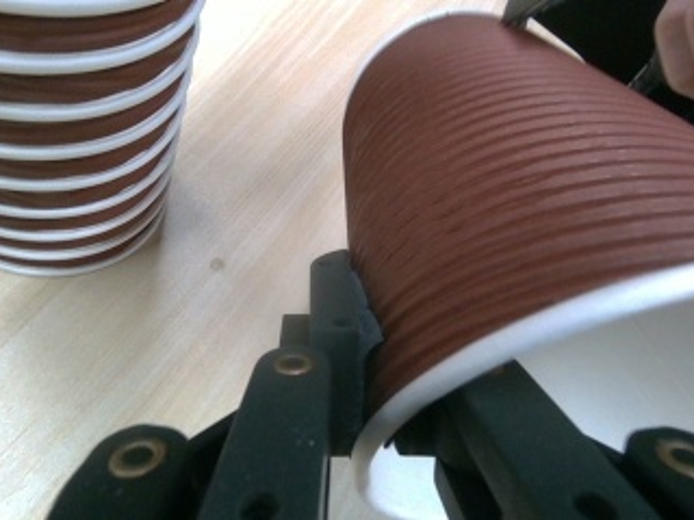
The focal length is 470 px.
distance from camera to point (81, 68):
9.5cm
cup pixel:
(560, 196)
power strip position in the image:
not in frame
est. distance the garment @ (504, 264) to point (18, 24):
not in the image
